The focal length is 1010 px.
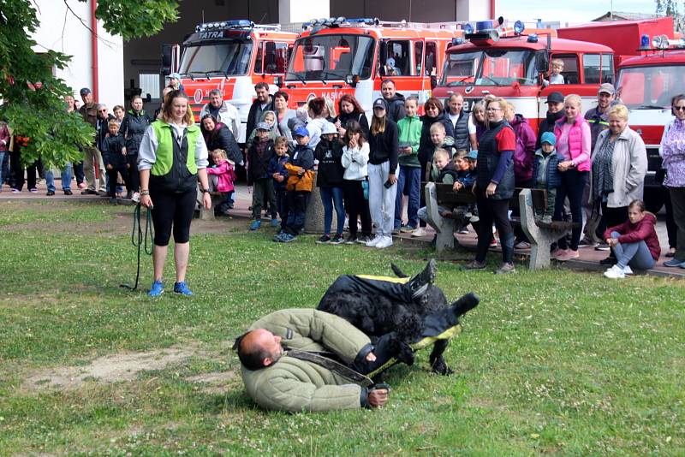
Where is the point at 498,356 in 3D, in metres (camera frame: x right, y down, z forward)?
(1.17, 0.95, 7.54)

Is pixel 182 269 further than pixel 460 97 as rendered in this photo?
No

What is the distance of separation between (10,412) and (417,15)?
30.5 meters

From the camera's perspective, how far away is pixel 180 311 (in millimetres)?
9539

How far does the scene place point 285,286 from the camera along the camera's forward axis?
1059 centimetres

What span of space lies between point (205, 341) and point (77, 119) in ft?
9.71

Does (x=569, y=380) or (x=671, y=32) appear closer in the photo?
(x=569, y=380)

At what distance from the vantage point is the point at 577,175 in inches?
472

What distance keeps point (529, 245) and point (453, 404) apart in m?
6.48

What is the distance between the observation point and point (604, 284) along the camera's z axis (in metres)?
10.4

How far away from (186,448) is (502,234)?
6288 millimetres

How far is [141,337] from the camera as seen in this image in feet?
28.1

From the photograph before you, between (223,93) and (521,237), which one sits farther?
(223,93)

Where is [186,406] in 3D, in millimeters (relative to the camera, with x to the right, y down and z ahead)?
(-1021, 1167, 6609)

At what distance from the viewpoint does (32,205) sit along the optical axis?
19484 mm

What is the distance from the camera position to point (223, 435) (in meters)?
5.99

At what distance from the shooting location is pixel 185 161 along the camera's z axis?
32.8 feet

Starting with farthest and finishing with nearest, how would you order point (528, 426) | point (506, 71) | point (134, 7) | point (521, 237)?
point (506, 71) → point (521, 237) → point (134, 7) → point (528, 426)

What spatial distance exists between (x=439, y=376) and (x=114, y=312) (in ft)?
12.5

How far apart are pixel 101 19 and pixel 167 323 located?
10.7 feet

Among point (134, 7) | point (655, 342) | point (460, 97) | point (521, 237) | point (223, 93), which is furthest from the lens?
point (223, 93)

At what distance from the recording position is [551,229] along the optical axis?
11516 millimetres

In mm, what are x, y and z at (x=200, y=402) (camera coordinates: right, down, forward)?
(-939, 1155, 6703)
